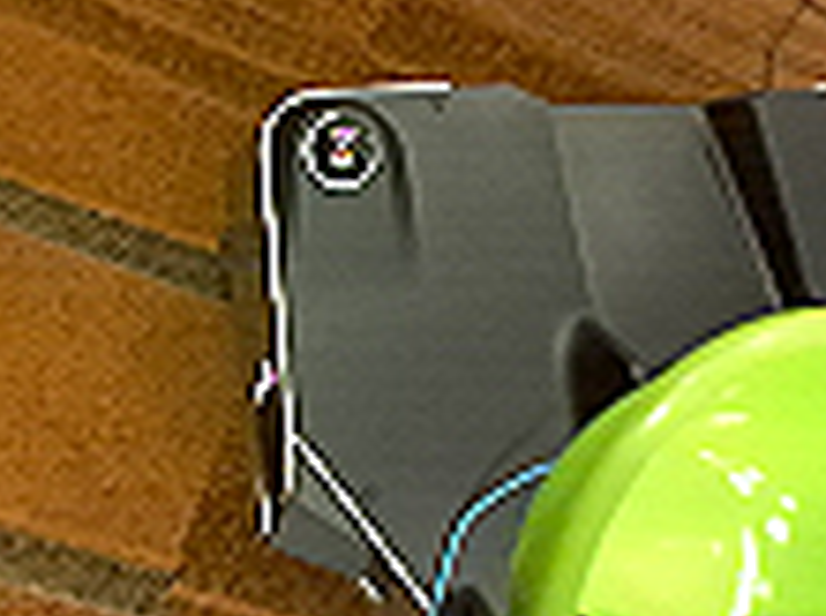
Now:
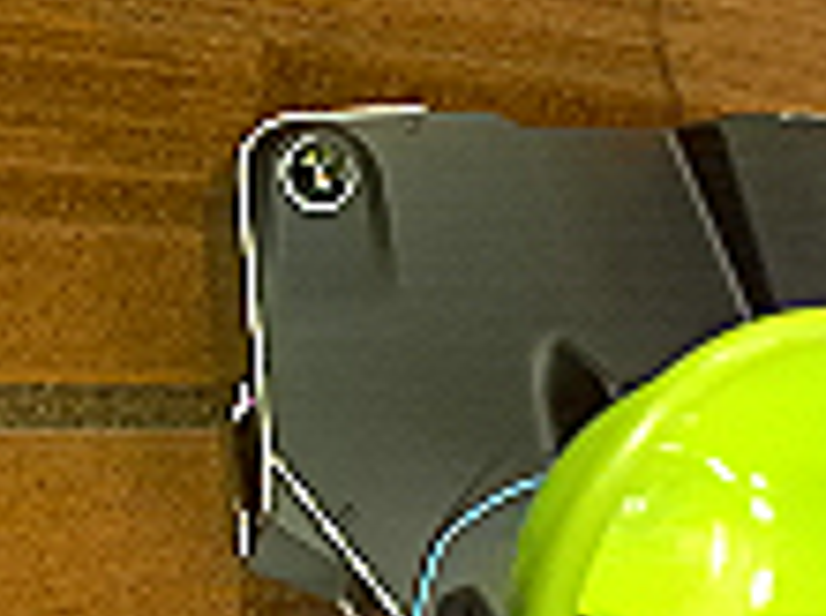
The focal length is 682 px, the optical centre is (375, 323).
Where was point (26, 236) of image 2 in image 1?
[126, 77]
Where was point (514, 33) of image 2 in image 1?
[636, 41]
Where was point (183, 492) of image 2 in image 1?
[191, 353]
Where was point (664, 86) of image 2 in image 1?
hidden
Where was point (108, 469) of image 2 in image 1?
[130, 308]
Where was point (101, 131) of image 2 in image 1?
[223, 7]
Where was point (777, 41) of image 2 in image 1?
out of view
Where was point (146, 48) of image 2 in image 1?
out of view
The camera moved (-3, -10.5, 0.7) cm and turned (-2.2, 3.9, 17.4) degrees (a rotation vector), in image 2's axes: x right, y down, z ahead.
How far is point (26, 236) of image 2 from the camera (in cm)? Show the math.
Same point in image 1: (126, 77)
Lens distortion: small
Corrected for the turn = (126, 77) rotated by (2.2, -3.9, -17.4) degrees = (-1, 136)
Disparity in y = 136 - 236 = -100 px
Pixels from centre = 136 - 323 = -187 px
Depth = (focal length * move down - pixels from centre * move ahead) / disparity = (682 * (-10.5) - (-187) * 0.7) / (-100) = (-7161 - (-130.9)) / (-100) = -7030.1 / (-100) = 70.3 cm
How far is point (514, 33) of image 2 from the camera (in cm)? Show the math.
Same point in image 1: (636, 41)
Lens distortion: small
Corrected for the turn = (636, 41) rotated by (2.2, -3.9, -17.4) degrees = (490, -43)
Disparity in y = -43 - 33 = -76 px
Pixels from centre = -43 - 323 = -366 px
Depth = (focal length * move down - pixels from centre * move ahead) / disparity = (682 * (-10.5) - (-366) * 0.7) / (-76) = (-7161 - (-256.2)) / (-76) = -6904.8 / (-76) = 90.9 cm
